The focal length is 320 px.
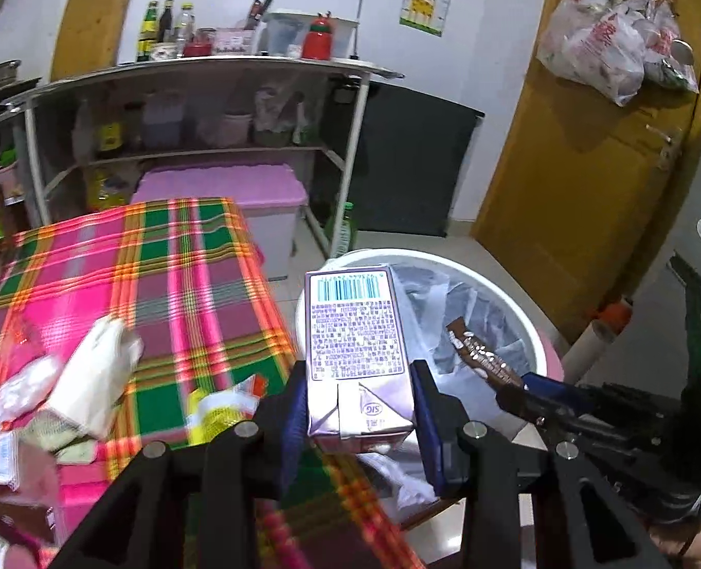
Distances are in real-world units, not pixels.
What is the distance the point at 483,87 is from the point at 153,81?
1420 mm

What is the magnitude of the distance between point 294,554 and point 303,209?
1410mm

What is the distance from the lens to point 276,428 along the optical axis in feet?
0.259

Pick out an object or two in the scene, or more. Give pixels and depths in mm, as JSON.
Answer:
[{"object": "white paper bag", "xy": [96, 376], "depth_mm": 149}, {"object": "tabletop", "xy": [168, 263], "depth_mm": 291}, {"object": "purple drink carton", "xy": [356, 340], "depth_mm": 111}, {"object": "white bin", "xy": [531, 330], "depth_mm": 294}, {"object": "yellow packet", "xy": [217, 415], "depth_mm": 157}]

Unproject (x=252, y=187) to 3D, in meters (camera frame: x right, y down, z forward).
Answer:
(-0.297, -0.291, 0.894)

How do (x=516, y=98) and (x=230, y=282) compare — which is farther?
(x=516, y=98)

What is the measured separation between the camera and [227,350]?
0.746ft

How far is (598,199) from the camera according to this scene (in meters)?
0.908

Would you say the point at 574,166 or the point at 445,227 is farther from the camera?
the point at 445,227

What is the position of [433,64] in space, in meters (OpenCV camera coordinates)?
(0.379, -1.024, 1.175)

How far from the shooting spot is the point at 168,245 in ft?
1.025

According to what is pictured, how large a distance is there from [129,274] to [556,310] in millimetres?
1434

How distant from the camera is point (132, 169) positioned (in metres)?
0.952

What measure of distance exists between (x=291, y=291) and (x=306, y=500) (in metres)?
0.912

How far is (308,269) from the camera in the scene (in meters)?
1.152

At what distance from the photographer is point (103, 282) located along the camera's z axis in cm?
24.8

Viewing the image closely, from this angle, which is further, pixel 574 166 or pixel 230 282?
pixel 574 166

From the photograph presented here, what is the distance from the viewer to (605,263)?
91.7cm
